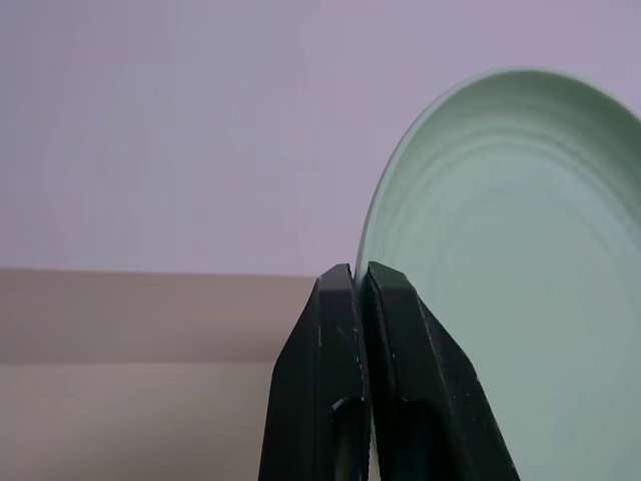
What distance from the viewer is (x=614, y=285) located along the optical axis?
0.16 meters

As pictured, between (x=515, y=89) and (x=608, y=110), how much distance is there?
0.163 ft

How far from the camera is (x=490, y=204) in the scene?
0.14m

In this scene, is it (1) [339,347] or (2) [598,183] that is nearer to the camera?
(1) [339,347]

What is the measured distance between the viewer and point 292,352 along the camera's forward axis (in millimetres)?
67

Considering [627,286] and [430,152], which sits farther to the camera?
[627,286]

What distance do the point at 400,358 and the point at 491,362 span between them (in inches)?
3.22

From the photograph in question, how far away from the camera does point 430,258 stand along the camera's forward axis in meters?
0.13

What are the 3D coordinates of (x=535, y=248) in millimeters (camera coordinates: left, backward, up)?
(-80, -147, -2)

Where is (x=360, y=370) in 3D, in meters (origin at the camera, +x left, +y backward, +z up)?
(-0.006, -0.062, -0.020)

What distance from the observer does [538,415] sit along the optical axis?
13.4cm

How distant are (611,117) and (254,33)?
449mm

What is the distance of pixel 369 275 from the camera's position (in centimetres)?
8.6

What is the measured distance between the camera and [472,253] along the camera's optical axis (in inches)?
5.33

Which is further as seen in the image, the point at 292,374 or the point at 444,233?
the point at 444,233

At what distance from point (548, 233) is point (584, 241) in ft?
0.07

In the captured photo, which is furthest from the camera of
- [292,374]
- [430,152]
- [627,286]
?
[627,286]

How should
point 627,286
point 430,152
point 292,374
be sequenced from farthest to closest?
point 627,286, point 430,152, point 292,374

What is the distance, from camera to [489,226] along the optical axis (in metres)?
0.14

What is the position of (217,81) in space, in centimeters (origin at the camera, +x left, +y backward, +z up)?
(13.2, -51.3, 20.8)

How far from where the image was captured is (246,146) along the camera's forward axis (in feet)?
1.79

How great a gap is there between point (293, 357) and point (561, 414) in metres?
0.12

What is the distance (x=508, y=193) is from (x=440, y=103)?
4.7 cm
